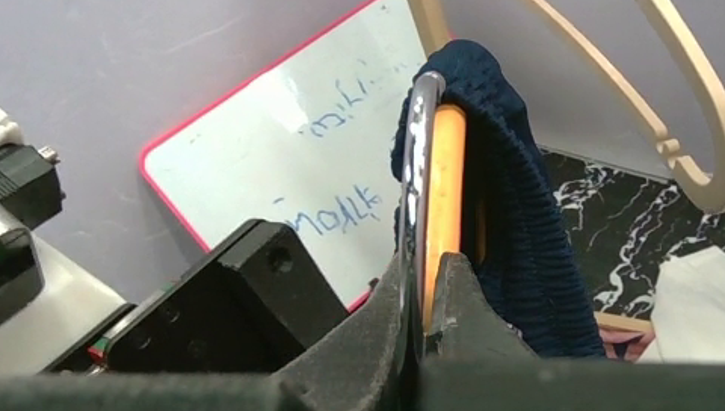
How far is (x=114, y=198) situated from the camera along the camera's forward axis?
31.53 inches

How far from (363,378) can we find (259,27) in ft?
2.655

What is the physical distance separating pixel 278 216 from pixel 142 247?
17.1 centimetres

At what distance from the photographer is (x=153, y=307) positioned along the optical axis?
19.3cm

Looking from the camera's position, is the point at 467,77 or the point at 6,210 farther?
the point at 467,77

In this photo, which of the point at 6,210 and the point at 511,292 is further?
the point at 511,292

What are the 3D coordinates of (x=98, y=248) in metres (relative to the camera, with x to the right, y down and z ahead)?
(-0.298, 0.049, 0.810)

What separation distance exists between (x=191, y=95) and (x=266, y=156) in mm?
113

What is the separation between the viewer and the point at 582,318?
215 mm

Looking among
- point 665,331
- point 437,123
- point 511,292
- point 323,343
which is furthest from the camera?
point 665,331

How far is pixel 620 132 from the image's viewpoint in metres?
0.844

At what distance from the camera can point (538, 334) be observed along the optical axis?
0.216 meters

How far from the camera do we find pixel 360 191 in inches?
32.52

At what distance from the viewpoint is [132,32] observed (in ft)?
2.478

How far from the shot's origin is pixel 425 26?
477 mm

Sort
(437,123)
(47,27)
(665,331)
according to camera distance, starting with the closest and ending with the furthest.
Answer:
(437,123) < (665,331) < (47,27)

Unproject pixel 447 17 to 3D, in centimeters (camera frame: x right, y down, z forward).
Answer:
(12.7, -27.9, 95.6)

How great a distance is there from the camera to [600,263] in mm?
742

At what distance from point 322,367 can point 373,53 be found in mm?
801

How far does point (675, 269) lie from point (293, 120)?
48.0 centimetres

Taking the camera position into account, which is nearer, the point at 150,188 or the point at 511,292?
the point at 511,292

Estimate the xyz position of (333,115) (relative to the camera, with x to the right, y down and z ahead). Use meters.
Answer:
(-0.034, -0.113, 0.834)

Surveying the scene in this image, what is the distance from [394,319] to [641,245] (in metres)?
0.717
